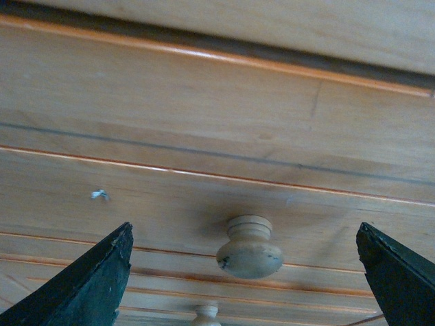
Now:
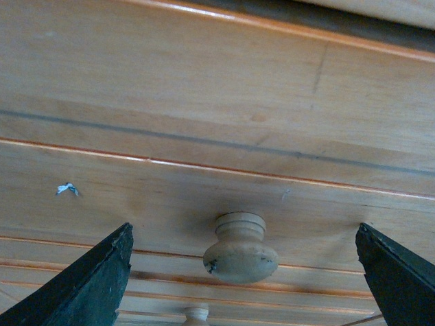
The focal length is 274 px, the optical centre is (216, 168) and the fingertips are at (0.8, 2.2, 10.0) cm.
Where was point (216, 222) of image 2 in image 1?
[228, 224]
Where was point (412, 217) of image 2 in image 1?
[404, 220]
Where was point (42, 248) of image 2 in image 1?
[70, 247]
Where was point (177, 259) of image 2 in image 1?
[191, 257]
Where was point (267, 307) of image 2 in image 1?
[273, 305]
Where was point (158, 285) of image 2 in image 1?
[172, 283]
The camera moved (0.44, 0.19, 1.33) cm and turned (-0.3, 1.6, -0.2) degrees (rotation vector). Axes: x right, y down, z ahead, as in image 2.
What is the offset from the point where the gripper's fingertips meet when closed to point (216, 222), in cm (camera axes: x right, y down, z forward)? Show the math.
Same point in image 1: (228, 224)
Lens distortion: small
With the camera's turn undone = (228, 224) rotated by (0.3, -1.6, 0.2) degrees = (220, 222)
Disparity in x = 220 - 216 = 4 px, too small to triangulate
Estimated depth ~ 9.8 cm
Right of the camera = (x - centre x) * depth / focal length = (216 - 216) * 9.8 / 274 = 0.0 cm
Down from the camera = (y - centre y) * depth / focal length = (222 - 168) * 9.8 / 274 = 1.9 cm
Offset = (right, down, depth) - fingertips = (0.0, 1.9, 9.8) - (0.8, 2.2, 10.0) = (-0.8, -0.3, -0.2) cm
Would the fingertips close on that exact spot? yes
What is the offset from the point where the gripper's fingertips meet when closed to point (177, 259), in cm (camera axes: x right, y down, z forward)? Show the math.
Same point in image 1: (191, 257)
Lens distortion: small, but the parallax is too slight for a reliable depth
Estimated depth ~ 13.3 cm
Right of the camera = (x - centre x) * depth / focal length = (177 - 216) * 13.3 / 274 = -1.9 cm
Down from the camera = (y - centre y) * depth / focal length = (259 - 168) * 13.3 / 274 = 4.4 cm
Offset = (right, down, depth) - fingertips = (-1.9, 4.4, 13.3) - (0.8, 2.2, 10.0) = (-2.7, 2.2, 3.3) cm
Would the fingertips close on that exact spot? no
